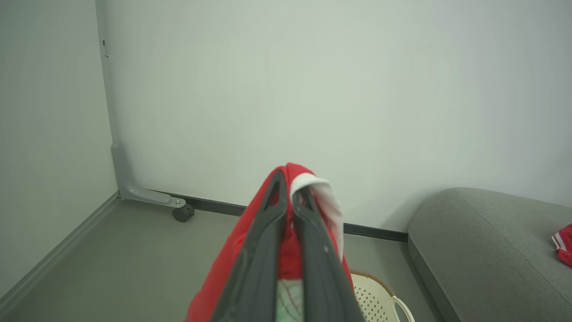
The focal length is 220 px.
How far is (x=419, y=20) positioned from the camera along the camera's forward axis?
51.6cm

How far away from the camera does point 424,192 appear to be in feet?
2.545

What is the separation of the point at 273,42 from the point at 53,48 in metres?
0.467

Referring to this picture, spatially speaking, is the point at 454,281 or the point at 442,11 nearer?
the point at 442,11

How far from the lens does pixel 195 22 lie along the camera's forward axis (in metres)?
0.521

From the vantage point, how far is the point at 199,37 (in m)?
0.537

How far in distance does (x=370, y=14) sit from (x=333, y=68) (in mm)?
147

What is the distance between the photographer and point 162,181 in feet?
2.471

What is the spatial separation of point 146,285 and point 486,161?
110.3 cm

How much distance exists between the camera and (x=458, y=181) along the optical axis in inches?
29.49

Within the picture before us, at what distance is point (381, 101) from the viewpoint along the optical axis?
0.618 m

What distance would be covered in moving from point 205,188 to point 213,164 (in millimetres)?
104

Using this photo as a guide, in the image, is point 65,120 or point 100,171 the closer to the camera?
point 65,120

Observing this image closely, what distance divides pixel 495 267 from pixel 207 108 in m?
0.844

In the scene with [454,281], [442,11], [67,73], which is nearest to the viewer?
[67,73]

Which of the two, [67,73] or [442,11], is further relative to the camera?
[442,11]

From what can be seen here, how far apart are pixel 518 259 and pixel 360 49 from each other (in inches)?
24.25

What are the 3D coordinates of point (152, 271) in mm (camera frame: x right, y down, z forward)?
(-373, 276, 578)

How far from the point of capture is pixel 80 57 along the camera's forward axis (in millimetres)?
464

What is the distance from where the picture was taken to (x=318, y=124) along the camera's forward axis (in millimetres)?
654

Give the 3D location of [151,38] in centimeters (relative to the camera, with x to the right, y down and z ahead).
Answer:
(-35.0, -34.2, 53.6)

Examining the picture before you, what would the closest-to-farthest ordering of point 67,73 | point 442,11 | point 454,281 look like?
1. point 67,73
2. point 442,11
3. point 454,281

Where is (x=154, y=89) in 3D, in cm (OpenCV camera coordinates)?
(-37.8, -23.2, 60.1)
